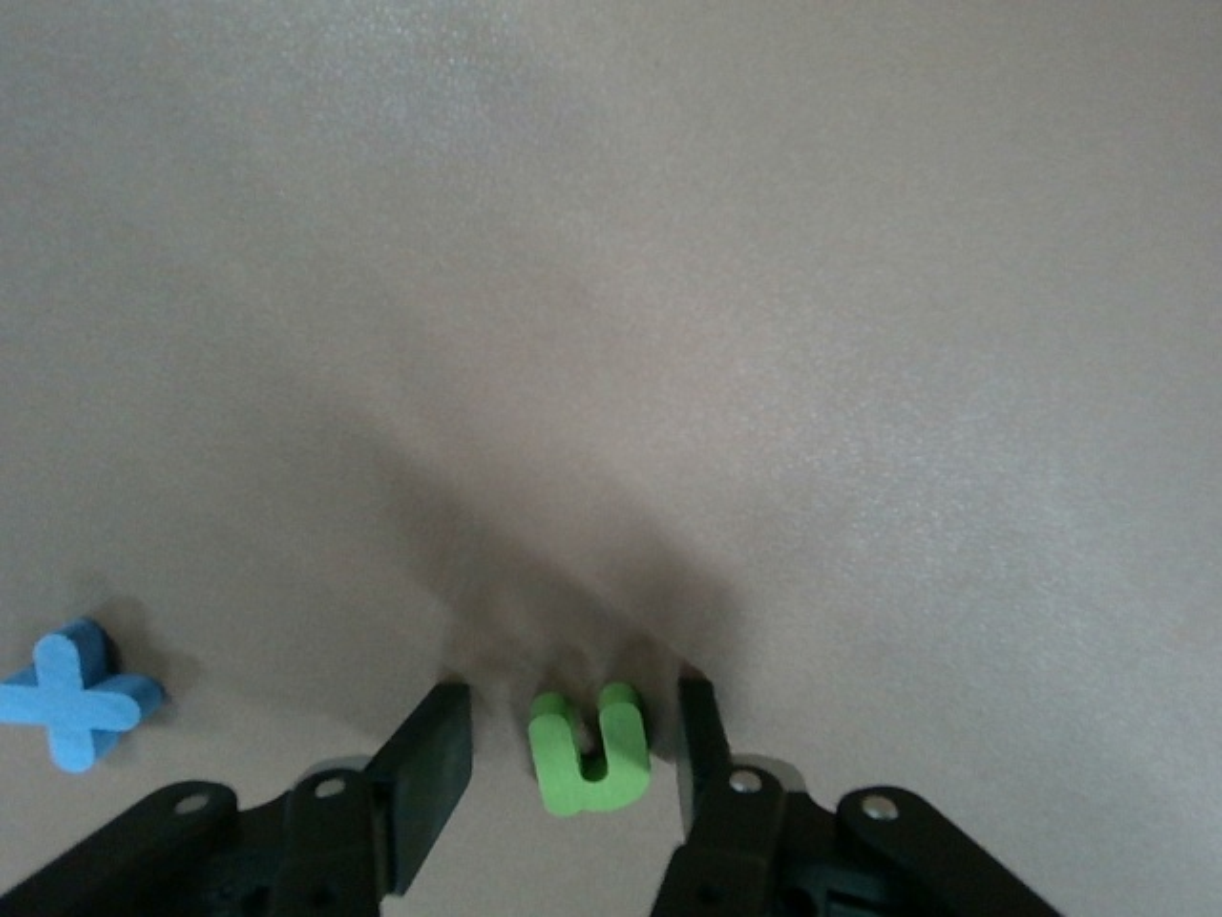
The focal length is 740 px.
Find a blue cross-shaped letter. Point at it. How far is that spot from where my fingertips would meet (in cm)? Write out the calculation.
Where the fingertips would meet: pixel (570, 746), depth ≈ 16.4 cm
Blue cross-shaped letter: pixel (65, 692), depth ≈ 14.2 cm
Ahead = object depth − fingertip depth = 14.2 − 16.4 = -2.2 cm
Right of the fingertips ≈ -9.6 cm
Down from the fingertips ≈ -1.9 cm
Total distance = √(ahead² + right² + down²) = √((-2.2)² + (-9.6)² + (-1.9)²) = 10.0 cm
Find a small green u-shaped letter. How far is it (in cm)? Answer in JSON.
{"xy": [604, 784], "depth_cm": 14.6}
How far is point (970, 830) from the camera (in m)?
0.162
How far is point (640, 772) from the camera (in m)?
0.146
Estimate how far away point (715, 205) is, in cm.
13.1
